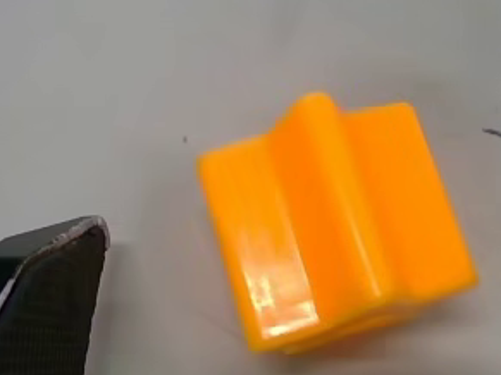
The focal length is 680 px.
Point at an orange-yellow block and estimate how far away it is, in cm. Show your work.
Location: (331, 210)
Edges: (223, 251), (440, 179)
Apparent size = √((440 − 223)² + (251 − 179)²) = 229 px
Physical size ≈ 3.3 cm
Depth = focal length × physical size / apparent size = 680 × 3.3 / 229 = 9.8 cm
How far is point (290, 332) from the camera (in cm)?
9.1
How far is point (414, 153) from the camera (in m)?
0.10
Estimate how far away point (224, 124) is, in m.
0.12
